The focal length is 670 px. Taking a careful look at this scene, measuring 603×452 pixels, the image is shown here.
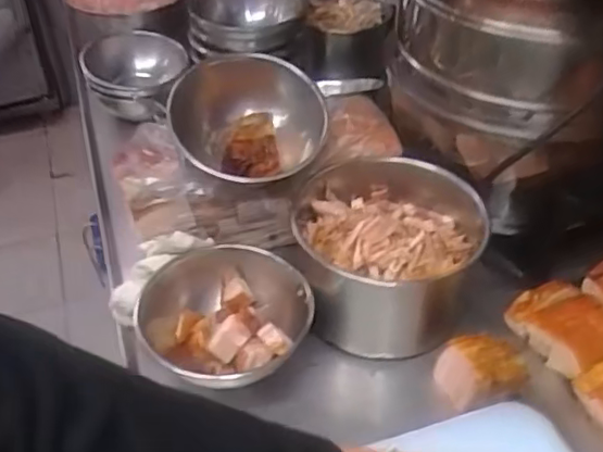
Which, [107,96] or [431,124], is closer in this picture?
[431,124]

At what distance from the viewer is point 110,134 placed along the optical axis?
1019 mm

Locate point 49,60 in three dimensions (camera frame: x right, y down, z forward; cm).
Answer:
(-100.1, -65.8, 265.2)

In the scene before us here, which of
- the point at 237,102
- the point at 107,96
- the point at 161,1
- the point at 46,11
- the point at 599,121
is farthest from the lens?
the point at 46,11

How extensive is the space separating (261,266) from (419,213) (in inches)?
7.23

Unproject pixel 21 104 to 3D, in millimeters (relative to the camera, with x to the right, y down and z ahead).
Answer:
(-1145, -494, 2724)

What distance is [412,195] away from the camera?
0.776m

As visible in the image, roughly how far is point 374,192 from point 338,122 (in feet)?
0.302

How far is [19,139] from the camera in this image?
250.7 cm

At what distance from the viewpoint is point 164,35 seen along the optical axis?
105.6cm

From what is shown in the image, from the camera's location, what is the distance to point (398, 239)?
68.1 centimetres

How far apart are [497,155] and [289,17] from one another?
0.480m

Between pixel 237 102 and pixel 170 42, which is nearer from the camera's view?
pixel 237 102

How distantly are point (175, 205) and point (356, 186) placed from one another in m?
0.208

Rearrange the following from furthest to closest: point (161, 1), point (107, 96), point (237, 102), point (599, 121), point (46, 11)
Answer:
point (46, 11) → point (161, 1) → point (107, 96) → point (237, 102) → point (599, 121)

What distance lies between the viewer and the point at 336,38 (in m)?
1.100

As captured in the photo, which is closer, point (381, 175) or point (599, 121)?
point (599, 121)

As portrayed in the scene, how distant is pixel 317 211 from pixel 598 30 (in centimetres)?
32.8

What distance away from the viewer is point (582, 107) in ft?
2.061

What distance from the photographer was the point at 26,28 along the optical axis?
2660 millimetres

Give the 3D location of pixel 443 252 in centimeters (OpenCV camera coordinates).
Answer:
(14.9, 2.8, 70.3)

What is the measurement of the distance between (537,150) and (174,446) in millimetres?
550

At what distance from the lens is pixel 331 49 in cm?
111.4
